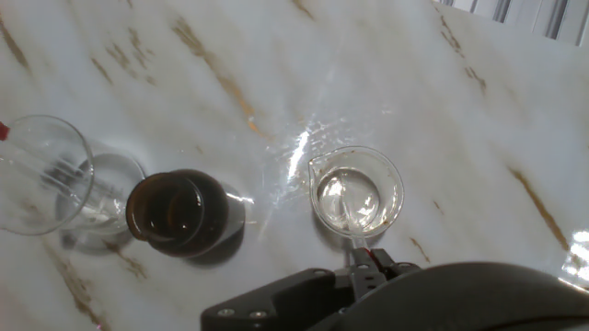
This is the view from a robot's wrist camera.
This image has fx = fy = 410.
camera to pixel x=156, y=278 longer than camera to pixel x=16, y=232? Write 1 for yes and 0 for no.

1

Please report the distance between the lens and pixel x=533, y=188. In cm, please. Digits only.

33.0

From where this photo was taken, how far away is pixel x=309, y=174? In cm, please. Digits only.

33.5

i need the depth for pixel x=497, y=168
In cm, please. Digits only.

33.3

What's the camera's distance to pixel x=214, y=15? In cm, please. Digits only.

35.4

How far from the camera would you say pixel x=154, y=302 is? In cm, please. Digits only.

32.4

How far does pixel x=309, y=174 sit from pixel x=497, y=168? In cm, please. Digits only.

14.9

